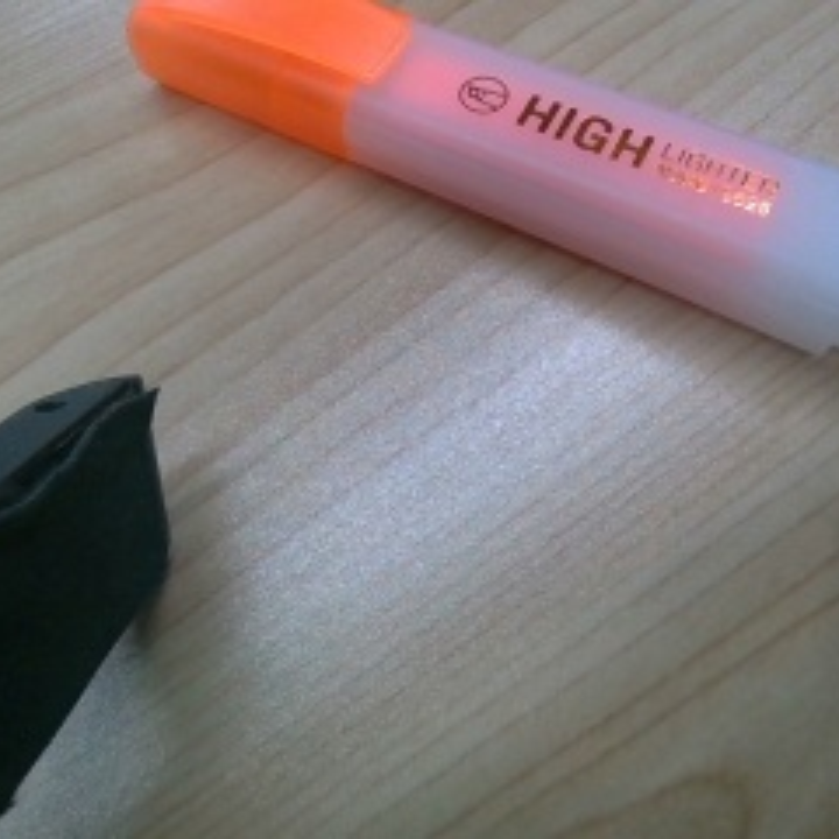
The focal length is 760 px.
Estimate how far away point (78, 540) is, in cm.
6.9
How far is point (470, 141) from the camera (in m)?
0.105
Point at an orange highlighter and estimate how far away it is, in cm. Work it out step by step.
Pixel: (529, 166)
Endpoints: (501, 221), (555, 73)
Size in the image = √((555 − 501)² + (221 − 73)²) = 158 px
True size ≈ 2.2 cm
Distance from the camera = focal length × true size ÷ size in the image = 760 × 2.2 ÷ 158 = 10.6 cm
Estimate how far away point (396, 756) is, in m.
0.086
